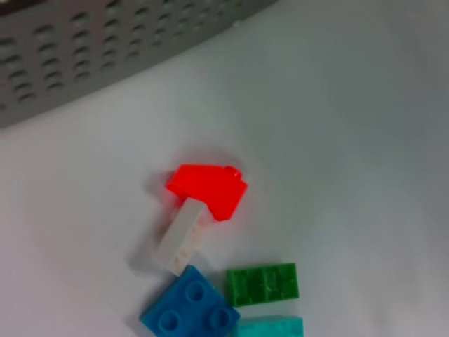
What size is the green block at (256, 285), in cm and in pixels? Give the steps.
True size ≈ 3.3 cm
Opposite edges: (227, 289), (297, 280)
Size in the image = √((297 - 227)² + (289 - 280)²) = 71 px
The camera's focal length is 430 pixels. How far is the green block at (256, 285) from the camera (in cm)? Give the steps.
Distance = focal length · true size / size in the image = 430 · 3.3 / 71 = 20.0 cm
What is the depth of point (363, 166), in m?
0.228
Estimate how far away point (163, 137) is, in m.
0.199
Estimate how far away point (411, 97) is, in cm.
24.5
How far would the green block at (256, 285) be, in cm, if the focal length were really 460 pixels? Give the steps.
Distance = focal length · true size / size in the image = 460 · 3.3 / 71 = 21.4 cm
